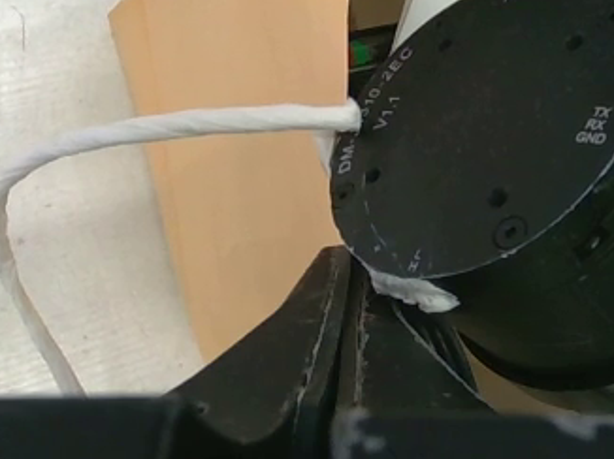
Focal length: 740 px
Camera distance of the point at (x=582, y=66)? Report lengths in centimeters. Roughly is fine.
11
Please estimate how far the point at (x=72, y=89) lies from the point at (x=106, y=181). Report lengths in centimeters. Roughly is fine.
5
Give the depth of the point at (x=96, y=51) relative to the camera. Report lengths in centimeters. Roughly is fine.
36
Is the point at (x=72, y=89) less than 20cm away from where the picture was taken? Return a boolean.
False
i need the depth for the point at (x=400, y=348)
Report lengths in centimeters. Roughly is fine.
9
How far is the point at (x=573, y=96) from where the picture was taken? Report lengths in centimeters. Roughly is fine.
11
